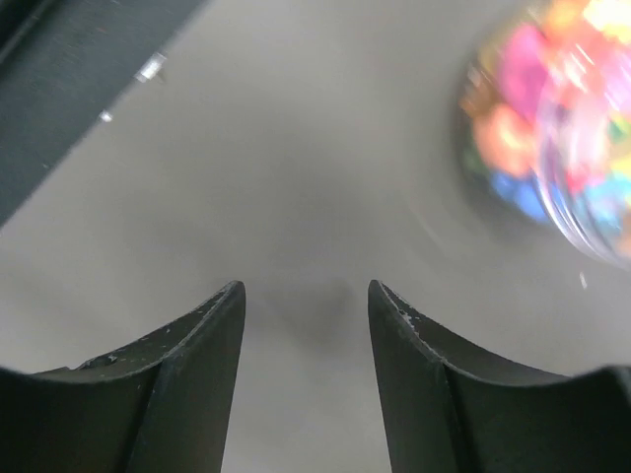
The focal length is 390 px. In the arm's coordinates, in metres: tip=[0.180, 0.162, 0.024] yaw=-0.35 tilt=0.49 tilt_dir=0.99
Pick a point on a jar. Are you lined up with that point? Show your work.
Jar: at (544, 103)
Where the gripper would land: (301, 272)
Gap right in the picture: about 0.069 m
Gap up in the picture: about 0.071 m
Picture right, in the arm's axes = (cos(yaw), sin(yaw)) = (cos(-0.35), sin(-0.35)) = (0.939, -0.343)
Picture up, in the arm's axes = (-sin(yaw), cos(yaw)) = (0.343, 0.939)
Move = gap right * picture right + gap up * picture up = 0.069 * (0.939, -0.343) + 0.071 * (0.343, 0.939) = (0.089, 0.043) m
New position = tip + move = (0.180, 0.162) + (0.089, 0.043) = (0.269, 0.205) m
Length of the move = sqrt(0.089^2 + 0.043^2) = 0.099 m
Lined up (within 0.02 m)? 0.099 >= 0.02, so no
